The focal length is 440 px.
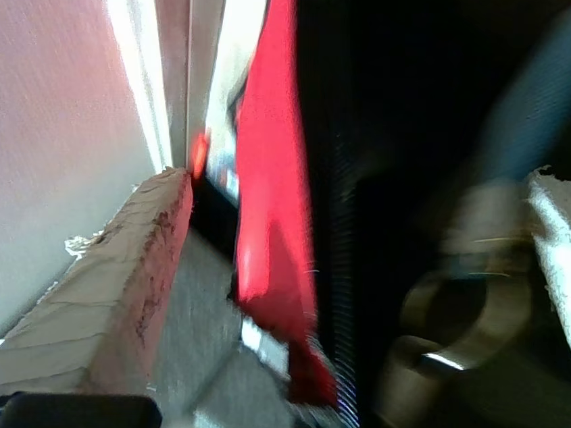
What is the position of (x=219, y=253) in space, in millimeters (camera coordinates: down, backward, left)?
(64, -725, 107)

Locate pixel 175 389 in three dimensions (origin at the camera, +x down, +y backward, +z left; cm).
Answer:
(27.1, -68.9, 16.9)

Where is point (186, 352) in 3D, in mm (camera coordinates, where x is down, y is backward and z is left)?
(213, -687, 151)

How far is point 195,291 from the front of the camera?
69.7 centimetres

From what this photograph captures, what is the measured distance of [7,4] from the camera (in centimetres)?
20.3

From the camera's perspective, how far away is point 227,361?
2.397 feet

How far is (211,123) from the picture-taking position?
1.668 ft

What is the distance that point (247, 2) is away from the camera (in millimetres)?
273

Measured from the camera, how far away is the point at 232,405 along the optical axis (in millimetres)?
726

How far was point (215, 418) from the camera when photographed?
0.72m

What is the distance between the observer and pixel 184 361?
686 millimetres

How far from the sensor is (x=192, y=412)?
28.07 inches
